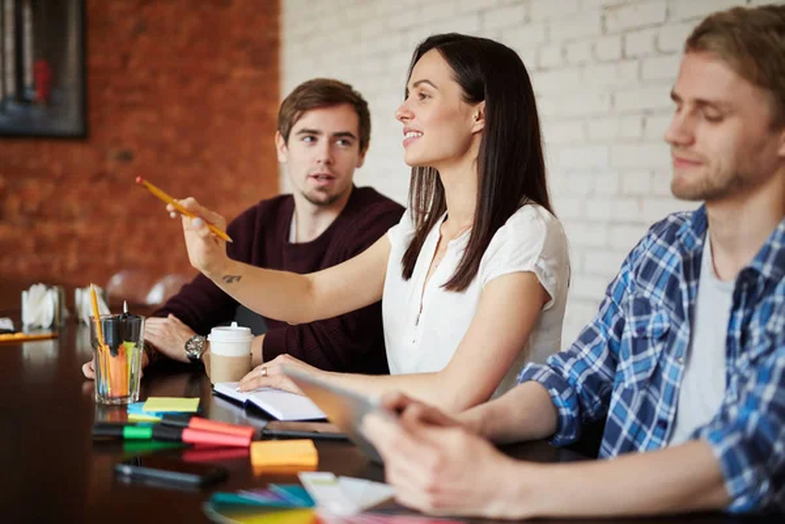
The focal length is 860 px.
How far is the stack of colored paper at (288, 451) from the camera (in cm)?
113.5
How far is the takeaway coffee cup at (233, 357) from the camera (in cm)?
163.7
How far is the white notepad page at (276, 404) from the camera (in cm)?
144.4
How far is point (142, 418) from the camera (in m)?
1.321
